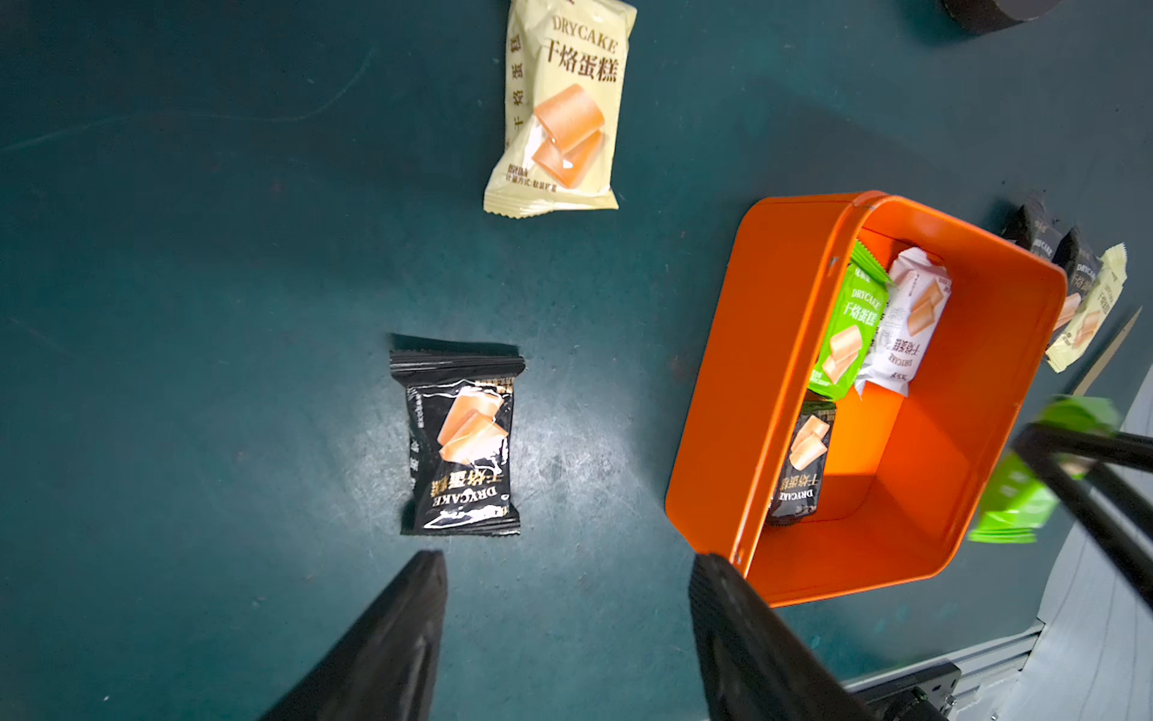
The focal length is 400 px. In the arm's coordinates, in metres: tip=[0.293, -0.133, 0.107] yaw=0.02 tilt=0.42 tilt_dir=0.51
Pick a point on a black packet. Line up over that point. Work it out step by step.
Black packet: at (462, 437)
Spot straight below the gripper: (500, 428)
Gap right in the image ≈ -0.016 m
Gap up in the image ≈ -0.001 m
Image right, in the arm's axes = (cos(yaw), sin(yaw)) = (cos(0.02), sin(0.02)) = (1.000, 0.020)
Image up, in the arm's axes = (-sin(yaw), cos(yaw)) = (-0.020, 1.000)
Move = gap right · image right + gap up · image up = -0.016 · (1.000, 0.020) + (-0.001) · (-0.020, 1.000) = (-0.016, -0.001) m
Goal = tip + move = (0.293, -0.133) + (-0.016, -0.001) = (0.277, -0.134) m
Distance to move = √((-0.016)² + (-0.001)²) = 0.016 m
Lined up before the move (within 0.02 m)? 0.016 < 0.02, so yes
